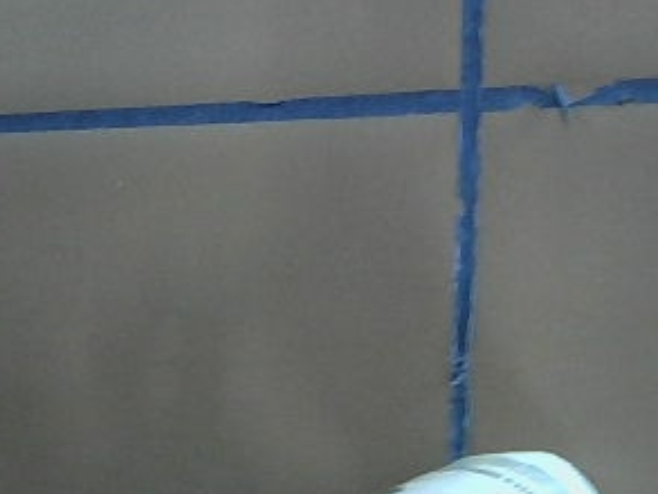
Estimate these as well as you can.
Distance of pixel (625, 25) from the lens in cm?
39.5 cm

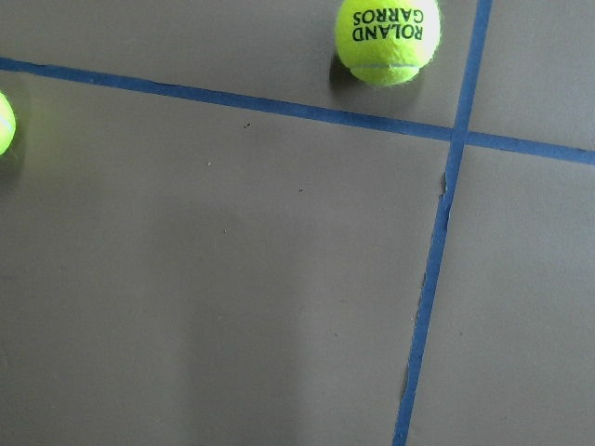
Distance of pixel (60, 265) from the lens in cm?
35.0 cm

